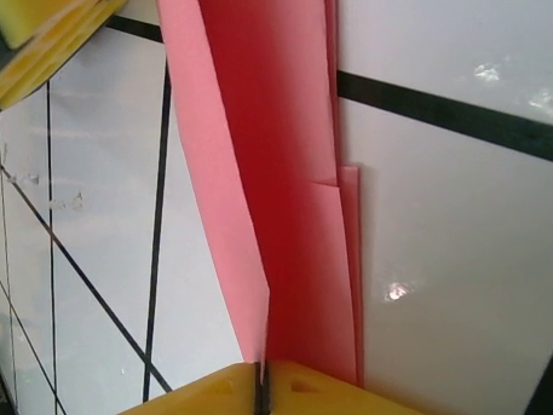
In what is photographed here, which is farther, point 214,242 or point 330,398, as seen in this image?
point 214,242

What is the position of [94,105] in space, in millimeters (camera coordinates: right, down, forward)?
(-61, -34, 157)

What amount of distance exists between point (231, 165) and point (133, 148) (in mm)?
57

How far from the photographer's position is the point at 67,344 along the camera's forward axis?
225 mm

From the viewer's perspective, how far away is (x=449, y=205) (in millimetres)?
67

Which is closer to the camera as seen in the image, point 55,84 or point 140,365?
point 140,365

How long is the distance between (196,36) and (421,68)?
4.5 cm

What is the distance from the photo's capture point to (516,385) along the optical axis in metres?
0.06

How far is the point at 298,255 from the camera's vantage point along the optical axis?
0.283 feet

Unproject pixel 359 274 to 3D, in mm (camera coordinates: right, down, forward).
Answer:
(14, 11, 80)

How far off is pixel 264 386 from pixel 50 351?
218 mm

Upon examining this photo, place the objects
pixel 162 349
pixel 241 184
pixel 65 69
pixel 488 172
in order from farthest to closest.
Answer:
pixel 65 69 > pixel 162 349 > pixel 241 184 > pixel 488 172

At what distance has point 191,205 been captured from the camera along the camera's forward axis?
11.9 cm

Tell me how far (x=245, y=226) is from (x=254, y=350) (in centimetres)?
2.6

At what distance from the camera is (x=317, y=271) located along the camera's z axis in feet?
0.28

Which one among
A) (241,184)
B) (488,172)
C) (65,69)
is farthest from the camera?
(65,69)

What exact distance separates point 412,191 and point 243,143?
0.112ft

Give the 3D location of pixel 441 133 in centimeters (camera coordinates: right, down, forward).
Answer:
(2.2, -1.0, 6.7)

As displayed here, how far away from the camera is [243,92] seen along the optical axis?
8.9 cm

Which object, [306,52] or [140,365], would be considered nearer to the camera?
[306,52]

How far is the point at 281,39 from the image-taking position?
0.08m

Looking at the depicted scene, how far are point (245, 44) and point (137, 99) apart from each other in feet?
0.19

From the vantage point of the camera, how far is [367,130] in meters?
0.08
